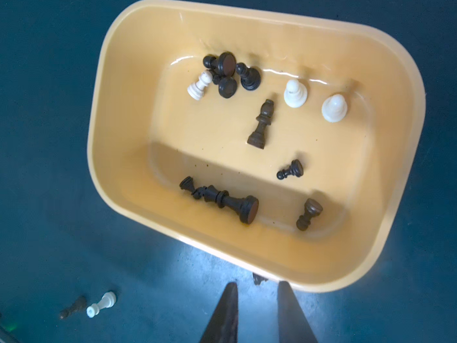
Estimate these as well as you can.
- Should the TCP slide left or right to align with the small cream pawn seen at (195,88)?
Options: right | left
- left
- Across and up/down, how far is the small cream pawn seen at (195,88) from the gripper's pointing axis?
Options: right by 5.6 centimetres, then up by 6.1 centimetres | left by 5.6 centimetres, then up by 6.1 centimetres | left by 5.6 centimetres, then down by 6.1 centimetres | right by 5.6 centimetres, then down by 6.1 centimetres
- left by 5.6 centimetres, then up by 6.1 centimetres
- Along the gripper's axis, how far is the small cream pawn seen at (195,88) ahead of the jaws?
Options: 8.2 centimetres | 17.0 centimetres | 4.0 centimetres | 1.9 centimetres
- 17.0 centimetres
